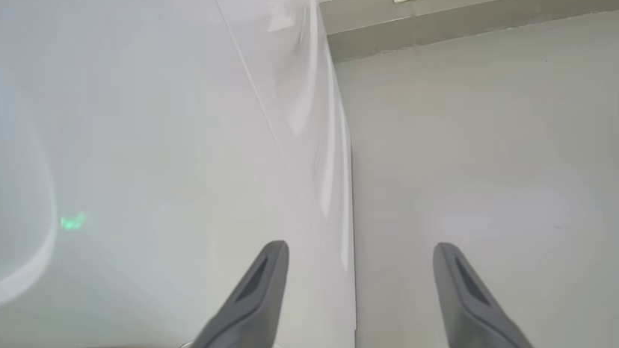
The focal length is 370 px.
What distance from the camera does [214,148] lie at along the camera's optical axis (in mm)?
184

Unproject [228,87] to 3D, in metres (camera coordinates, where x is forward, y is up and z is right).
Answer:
(0.185, 0.041, -0.038)

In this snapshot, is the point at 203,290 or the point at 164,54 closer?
the point at 164,54

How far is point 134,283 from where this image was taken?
262 millimetres

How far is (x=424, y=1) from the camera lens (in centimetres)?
94.9

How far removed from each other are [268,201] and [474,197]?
0.41 m

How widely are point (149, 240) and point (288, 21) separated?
21.5cm

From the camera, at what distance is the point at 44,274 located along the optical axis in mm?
259

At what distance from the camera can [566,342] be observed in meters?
0.33

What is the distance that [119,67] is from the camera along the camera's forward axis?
0.527ft

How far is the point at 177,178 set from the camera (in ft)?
0.65

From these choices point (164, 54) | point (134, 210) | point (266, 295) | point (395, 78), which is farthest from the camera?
point (395, 78)

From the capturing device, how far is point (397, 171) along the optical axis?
2.012 feet

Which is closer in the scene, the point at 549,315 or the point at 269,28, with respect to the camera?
the point at 269,28

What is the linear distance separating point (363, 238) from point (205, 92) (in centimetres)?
40.3

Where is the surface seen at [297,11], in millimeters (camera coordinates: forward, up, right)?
(385, 158, -10)

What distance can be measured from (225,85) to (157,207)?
81mm

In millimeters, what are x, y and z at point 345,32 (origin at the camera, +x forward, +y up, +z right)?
(941, 344, 91)

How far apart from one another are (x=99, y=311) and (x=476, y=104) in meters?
0.67

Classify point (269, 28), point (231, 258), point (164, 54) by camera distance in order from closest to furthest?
point (164, 54)
point (231, 258)
point (269, 28)

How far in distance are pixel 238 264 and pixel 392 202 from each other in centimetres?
36.7

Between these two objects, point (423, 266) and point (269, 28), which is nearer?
point (269, 28)

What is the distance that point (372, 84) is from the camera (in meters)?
0.86
